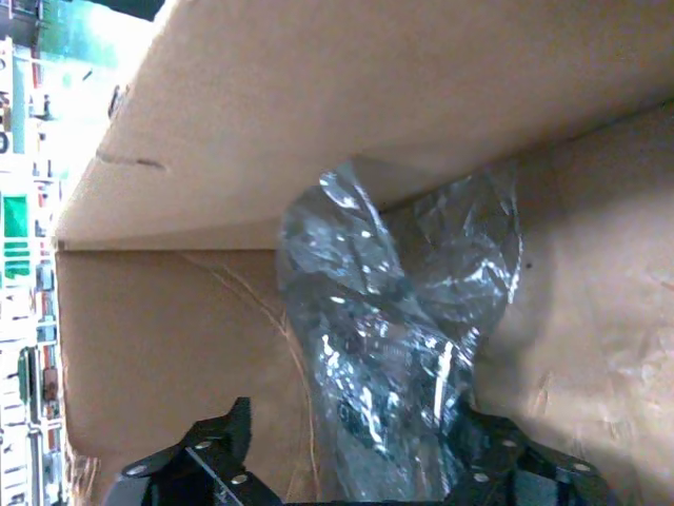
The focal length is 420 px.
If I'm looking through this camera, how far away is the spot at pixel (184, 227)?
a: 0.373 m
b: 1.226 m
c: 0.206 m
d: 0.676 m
c
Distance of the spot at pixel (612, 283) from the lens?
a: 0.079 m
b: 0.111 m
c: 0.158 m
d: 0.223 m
c
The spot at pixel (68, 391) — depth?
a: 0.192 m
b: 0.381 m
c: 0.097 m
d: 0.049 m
a
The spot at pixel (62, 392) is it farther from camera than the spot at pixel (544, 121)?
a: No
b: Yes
b
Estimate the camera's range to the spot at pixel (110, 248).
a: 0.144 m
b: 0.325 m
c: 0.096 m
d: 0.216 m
d
